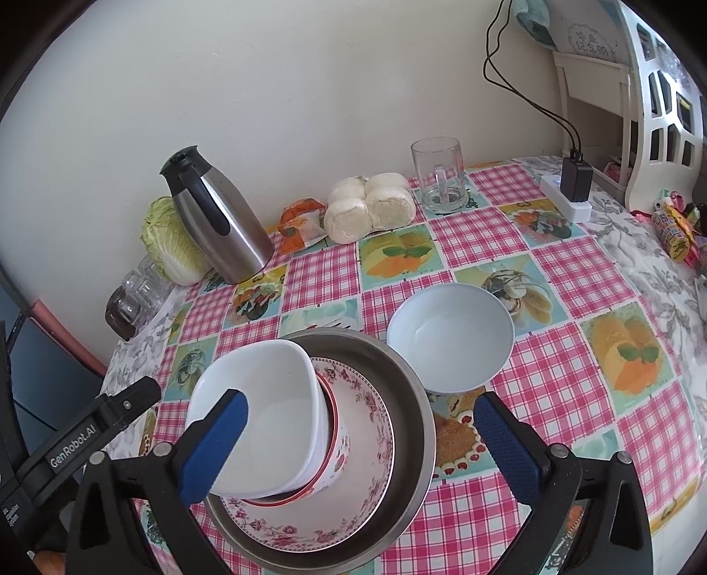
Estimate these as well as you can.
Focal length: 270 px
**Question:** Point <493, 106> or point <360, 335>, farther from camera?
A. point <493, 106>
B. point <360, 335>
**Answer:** A

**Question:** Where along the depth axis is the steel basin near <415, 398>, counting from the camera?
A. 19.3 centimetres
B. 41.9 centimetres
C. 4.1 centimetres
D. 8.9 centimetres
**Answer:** A

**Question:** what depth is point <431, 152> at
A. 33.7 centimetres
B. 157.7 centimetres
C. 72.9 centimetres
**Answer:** A

